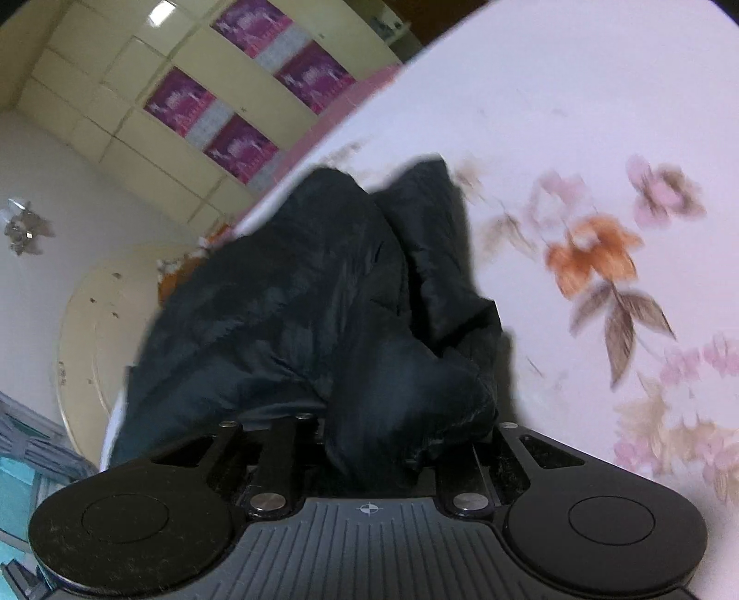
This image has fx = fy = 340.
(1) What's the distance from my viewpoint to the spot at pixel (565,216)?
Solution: about 19.7 cm
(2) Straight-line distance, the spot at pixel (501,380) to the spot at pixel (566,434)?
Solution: about 5.0 cm
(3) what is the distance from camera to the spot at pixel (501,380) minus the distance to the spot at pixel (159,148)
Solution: about -182.2 cm
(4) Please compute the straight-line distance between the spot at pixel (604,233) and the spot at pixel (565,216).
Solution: about 3.4 cm
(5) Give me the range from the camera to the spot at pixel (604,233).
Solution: about 17.1 cm
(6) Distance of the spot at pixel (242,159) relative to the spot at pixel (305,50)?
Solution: about 95.4 cm
